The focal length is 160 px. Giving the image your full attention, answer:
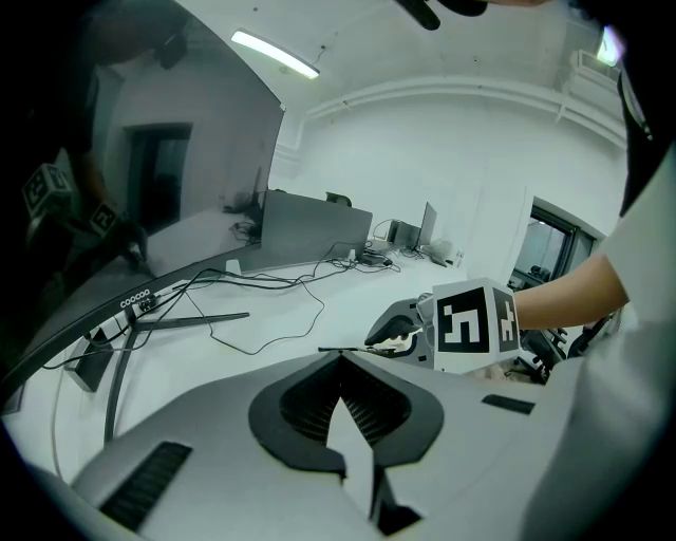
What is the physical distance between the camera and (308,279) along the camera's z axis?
51.9 cm

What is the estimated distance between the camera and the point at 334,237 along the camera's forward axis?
681 mm

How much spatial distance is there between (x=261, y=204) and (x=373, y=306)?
400mm

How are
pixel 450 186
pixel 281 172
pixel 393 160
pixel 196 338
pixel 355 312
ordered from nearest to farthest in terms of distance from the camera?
pixel 196 338 → pixel 355 312 → pixel 450 186 → pixel 393 160 → pixel 281 172

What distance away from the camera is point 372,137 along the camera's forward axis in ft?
6.579

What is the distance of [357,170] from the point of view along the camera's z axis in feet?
7.506

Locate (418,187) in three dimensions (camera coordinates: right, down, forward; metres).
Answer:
(1.037, -1.102, 1.782)

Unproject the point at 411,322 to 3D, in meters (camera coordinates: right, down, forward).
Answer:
(0.098, 0.067, 0.198)

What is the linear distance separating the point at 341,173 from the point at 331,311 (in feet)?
9.100

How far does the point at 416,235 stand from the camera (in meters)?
1.513

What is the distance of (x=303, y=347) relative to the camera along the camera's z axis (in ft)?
0.858

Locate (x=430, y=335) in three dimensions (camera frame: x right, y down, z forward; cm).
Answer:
(10.3, 7.0, 15.7)

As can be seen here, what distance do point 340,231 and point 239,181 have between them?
487mm

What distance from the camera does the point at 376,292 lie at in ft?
1.742

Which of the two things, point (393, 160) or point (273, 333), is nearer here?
point (273, 333)

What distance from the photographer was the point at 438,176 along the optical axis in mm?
1593

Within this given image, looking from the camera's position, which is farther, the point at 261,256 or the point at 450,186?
the point at 450,186

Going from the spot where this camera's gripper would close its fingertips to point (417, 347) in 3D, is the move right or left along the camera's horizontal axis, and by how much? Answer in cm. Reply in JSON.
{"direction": "right", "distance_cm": 9.0}

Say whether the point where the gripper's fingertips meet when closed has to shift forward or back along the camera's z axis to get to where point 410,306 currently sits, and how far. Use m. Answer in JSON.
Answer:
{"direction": "forward", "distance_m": 0.097}

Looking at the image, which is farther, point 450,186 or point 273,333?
point 450,186

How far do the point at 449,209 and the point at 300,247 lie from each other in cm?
191.1

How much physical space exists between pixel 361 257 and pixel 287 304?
555 millimetres

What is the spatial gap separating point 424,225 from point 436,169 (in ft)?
3.544

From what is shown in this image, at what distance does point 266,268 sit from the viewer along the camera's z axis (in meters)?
0.502

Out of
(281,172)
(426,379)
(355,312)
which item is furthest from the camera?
(281,172)

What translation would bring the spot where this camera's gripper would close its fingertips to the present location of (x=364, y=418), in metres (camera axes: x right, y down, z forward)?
(0.007, 0.030, -0.038)

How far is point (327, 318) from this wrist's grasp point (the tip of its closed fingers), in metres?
0.249
